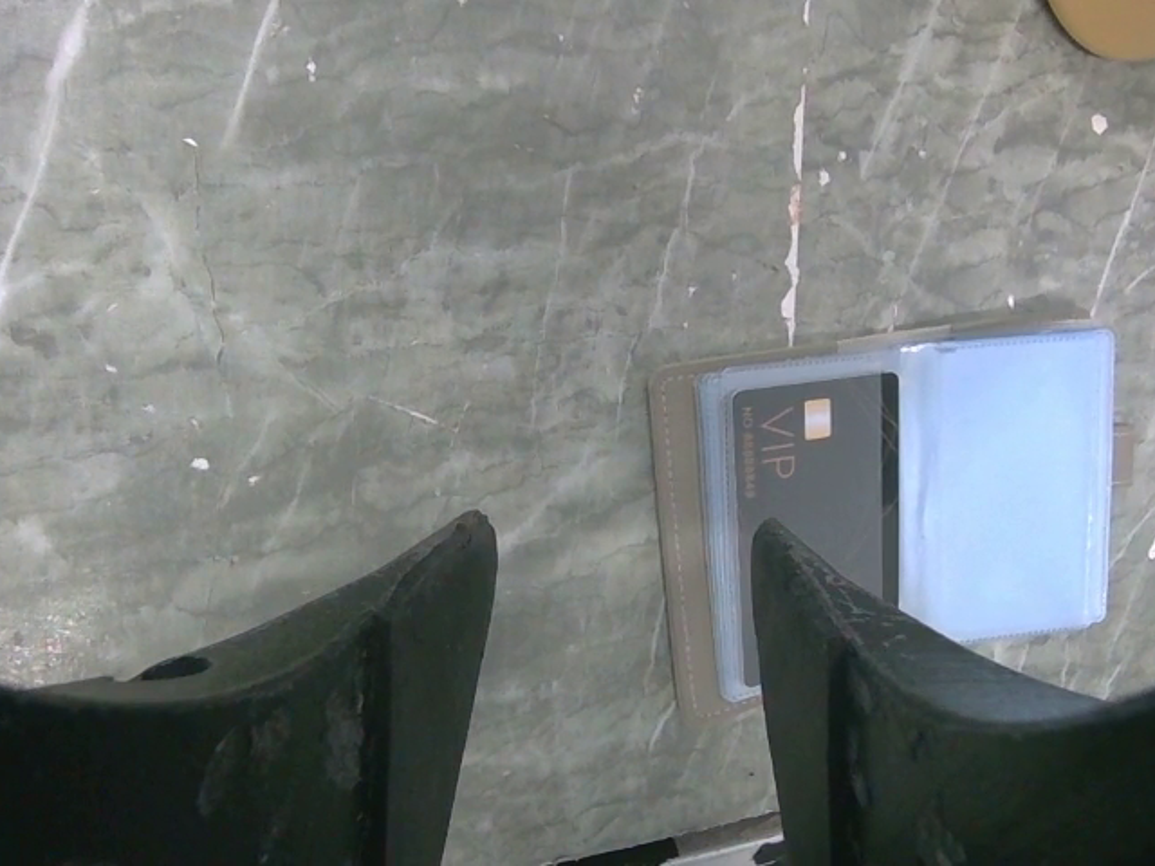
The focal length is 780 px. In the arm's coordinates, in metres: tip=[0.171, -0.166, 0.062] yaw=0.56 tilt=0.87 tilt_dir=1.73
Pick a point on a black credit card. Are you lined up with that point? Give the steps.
Black credit card: at (816, 428)
Where the gripper would land, going straight down: (537, 482)
Gap right in the picture ≈ 0.075 m
Gap up in the picture ≈ 0.013 m
Picture right, in the arm's axes = (cos(yaw), sin(yaw)) = (cos(0.56), sin(0.56)) = (0.847, 0.531)
Picture up, in the arm's axes = (-sin(yaw), cos(yaw)) = (-0.531, 0.847)
Move = gap right × picture right + gap up × picture up = 0.075 × (0.847, 0.531) + 0.013 × (-0.531, 0.847) = (0.057, 0.051) m
Goal = tip + move = (0.171, -0.166) + (0.057, 0.051) = (0.228, -0.115) m
Distance to move = √(0.057² + 0.051²) = 0.076 m
Lined up (within 0.02 m)? 0.076 ≥ 0.02, so no
